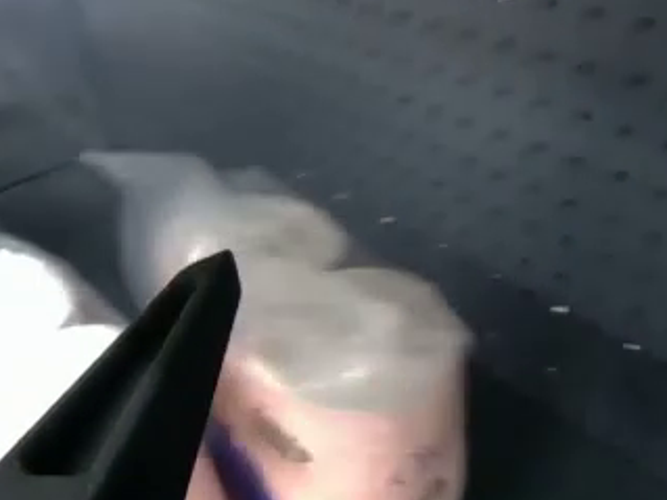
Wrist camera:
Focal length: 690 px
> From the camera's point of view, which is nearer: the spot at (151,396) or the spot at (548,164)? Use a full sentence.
For the spot at (151,396) versus the spot at (548,164), closer to the camera is the spot at (151,396).
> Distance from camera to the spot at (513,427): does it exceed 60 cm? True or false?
False.
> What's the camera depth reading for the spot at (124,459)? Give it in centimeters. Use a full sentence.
The distance from the camera to the spot at (124,459) is 8.2 cm.
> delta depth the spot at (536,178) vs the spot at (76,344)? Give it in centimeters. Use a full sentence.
In this image, the spot at (536,178) is behind the spot at (76,344) by roughly 12.5 cm.
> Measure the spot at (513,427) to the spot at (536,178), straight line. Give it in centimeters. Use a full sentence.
distance from the spot at (513,427) to the spot at (536,178) is roughly 16.5 cm
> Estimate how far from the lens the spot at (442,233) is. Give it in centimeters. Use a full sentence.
From the viewpoint of this photo, the spot at (442,233) is 46.0 cm away.
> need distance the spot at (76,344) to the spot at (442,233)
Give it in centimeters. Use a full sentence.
Between the spot at (76,344) and the spot at (442,233), the distance is 26.3 cm.
